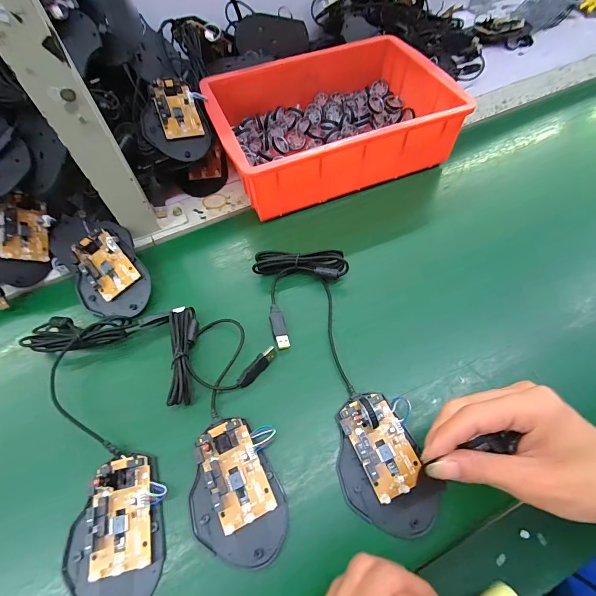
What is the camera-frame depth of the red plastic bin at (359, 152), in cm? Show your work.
Opposite edges: (226, 156), (456, 82)
Physical span across the view ~ 32.3 cm
Span in pixels = sqrt((456 - 226)**2 + (156 - 82)**2) = 242 px
Focal length ~ 340 px
Distance = focal length * physical span / span in pixels = 340 * 32.3 / 242 = 45.4 cm
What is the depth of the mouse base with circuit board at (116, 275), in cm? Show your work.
Opposite edges: (111, 223), (111, 317)
Physical span across the view ~ 10.4 cm
Span in pixels = 317 - 223 = 94 px
Distance = focal length * physical span / span in pixels = 340 * 10.4 / 94 = 37.6 cm
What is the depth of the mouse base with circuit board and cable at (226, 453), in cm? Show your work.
Opposite edges: (218, 319), (237, 566)
Physical span across the view ~ 21.9 cm
Span in pixels = sqrt((237 - 218)**2 + (566 - 319)**2) = 248 px
Distance = focal length * physical span / span in pixels = 340 * 21.9 / 248 = 30.0 cm
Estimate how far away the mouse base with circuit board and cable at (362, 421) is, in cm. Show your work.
Opposite edges: (290, 252), (413, 538)
Physical span across the view ~ 29.2 cm
Span in pixels = sqrt((413 - 290)**2 + (538 - 252)**2) = 311 px
Distance = focal length * physical span / span in pixels = 340 * 29.2 / 311 = 31.9 cm
